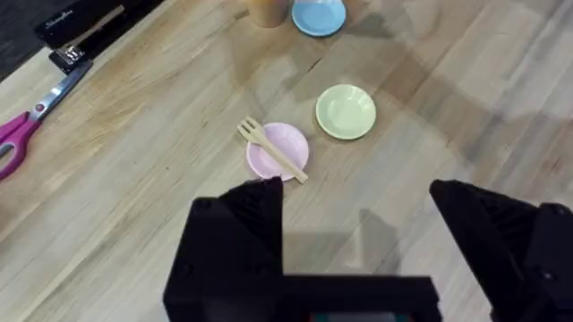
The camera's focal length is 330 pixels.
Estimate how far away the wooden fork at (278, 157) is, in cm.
42.9
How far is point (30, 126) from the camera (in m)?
0.419
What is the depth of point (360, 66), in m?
0.464
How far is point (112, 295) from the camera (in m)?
0.372
